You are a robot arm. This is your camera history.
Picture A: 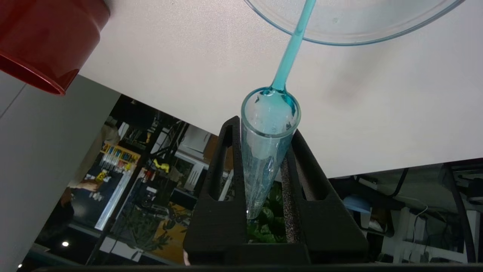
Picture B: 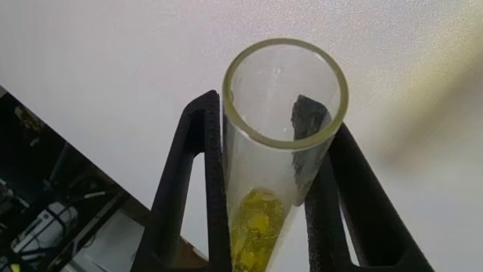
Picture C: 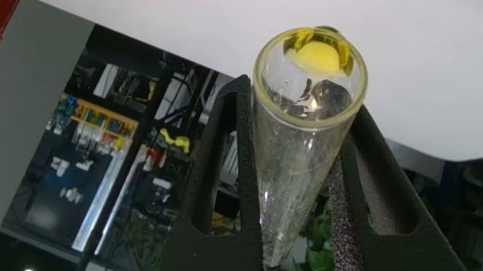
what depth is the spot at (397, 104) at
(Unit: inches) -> 15.3
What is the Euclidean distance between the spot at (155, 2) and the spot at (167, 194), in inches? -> 97.3
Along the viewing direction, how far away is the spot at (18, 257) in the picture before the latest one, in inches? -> 75.7
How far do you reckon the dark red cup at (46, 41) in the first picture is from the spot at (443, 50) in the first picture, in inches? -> 10.6
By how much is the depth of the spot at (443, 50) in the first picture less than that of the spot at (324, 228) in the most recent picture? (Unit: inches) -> 92.6
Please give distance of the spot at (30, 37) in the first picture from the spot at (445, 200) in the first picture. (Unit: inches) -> 114.9
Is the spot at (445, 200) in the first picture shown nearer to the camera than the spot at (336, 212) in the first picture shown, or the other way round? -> spot at (336, 212) in the first picture shown
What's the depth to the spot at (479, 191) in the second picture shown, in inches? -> 8.8
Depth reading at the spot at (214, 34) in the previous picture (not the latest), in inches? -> 10.0
